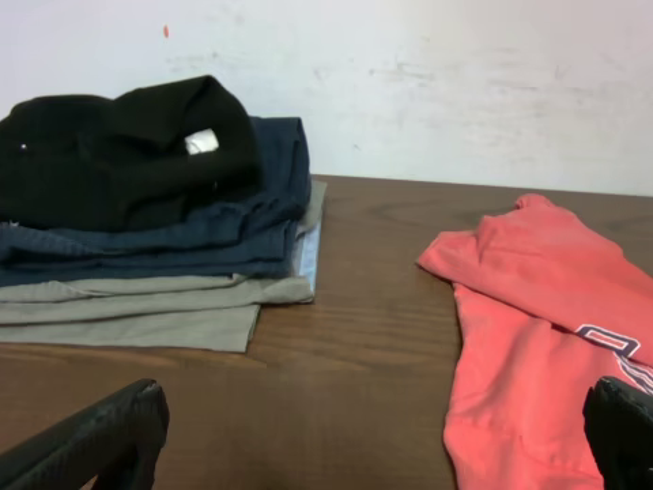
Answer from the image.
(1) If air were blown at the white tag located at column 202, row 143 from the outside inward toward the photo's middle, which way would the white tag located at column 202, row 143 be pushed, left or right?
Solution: Right
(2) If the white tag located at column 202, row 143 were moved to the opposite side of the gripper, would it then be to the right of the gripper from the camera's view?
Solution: Yes
